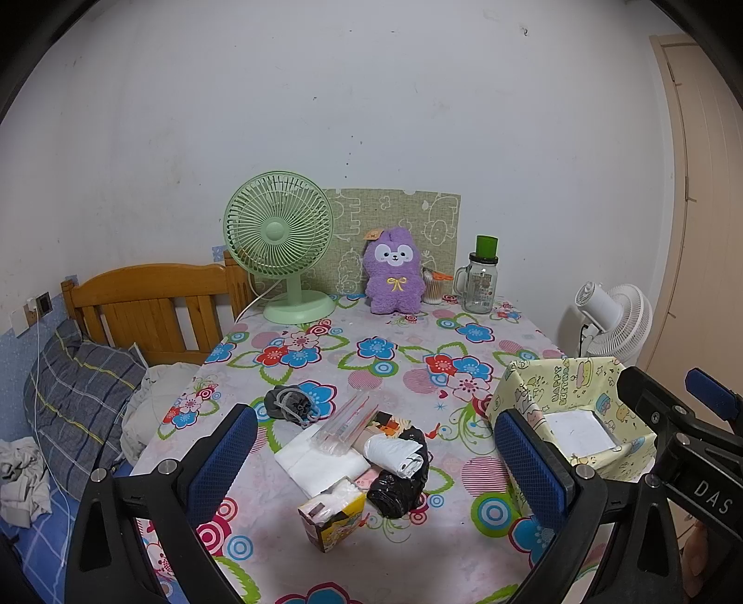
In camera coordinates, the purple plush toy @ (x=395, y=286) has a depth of 64 cm.
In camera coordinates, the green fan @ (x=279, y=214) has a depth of 47 cm.
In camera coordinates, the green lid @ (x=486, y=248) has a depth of 61 cm.
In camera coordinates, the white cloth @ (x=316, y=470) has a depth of 25 cm.
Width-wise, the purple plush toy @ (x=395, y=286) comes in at 12 cm.
